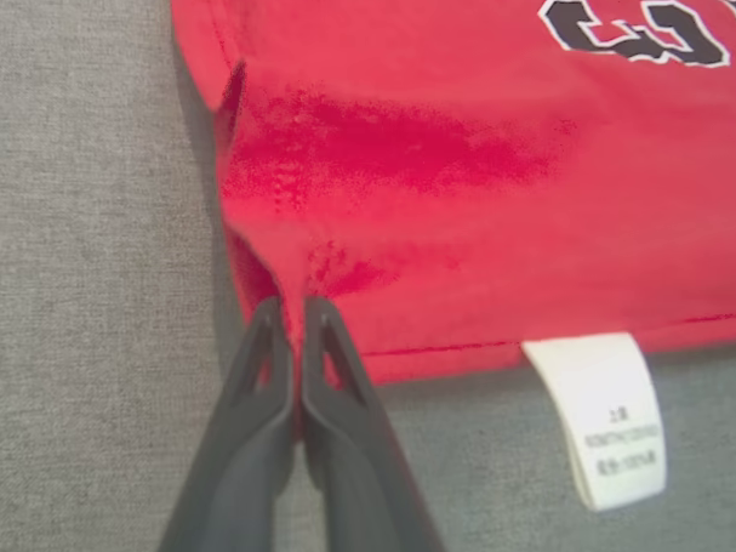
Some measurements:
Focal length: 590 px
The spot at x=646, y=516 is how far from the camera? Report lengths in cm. 20 centimeters
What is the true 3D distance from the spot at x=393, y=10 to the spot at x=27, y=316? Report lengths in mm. 166 millimeters
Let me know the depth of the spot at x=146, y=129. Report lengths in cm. 19 centimeters
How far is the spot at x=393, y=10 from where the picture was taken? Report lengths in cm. 22 centimeters
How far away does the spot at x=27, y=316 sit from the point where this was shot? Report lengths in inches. 6 inches
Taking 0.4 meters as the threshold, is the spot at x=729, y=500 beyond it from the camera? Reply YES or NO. NO
